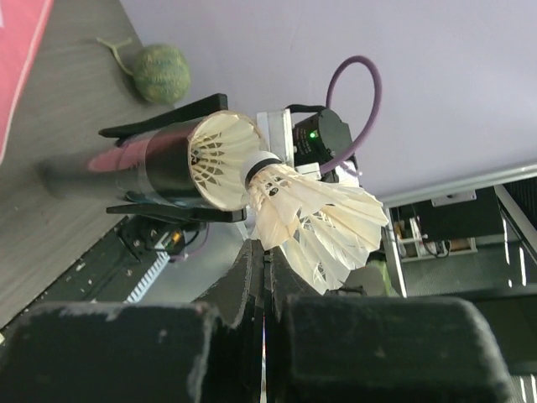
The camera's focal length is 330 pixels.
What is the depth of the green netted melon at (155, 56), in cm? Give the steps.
Physical size ≈ 9.5 cm
Edges: (132, 75), (169, 45)
Apparent size = √((169 − 132)² + (75 − 45)²) = 48 px
Depth = focal length × physical size / apparent size = 330 × 9.5 / 48 = 65.3 cm
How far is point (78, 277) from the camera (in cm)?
49.2
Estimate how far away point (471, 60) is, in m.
0.646
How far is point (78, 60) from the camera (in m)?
0.580
